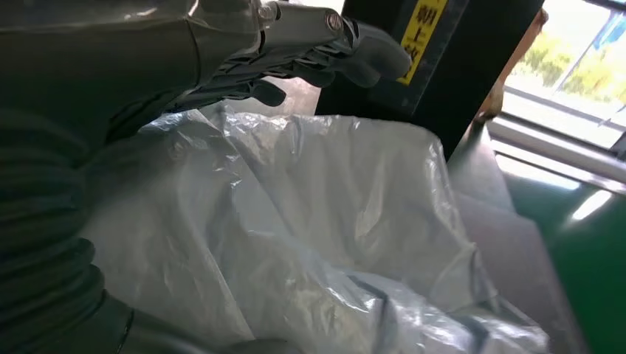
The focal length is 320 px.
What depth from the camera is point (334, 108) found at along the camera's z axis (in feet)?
1.15
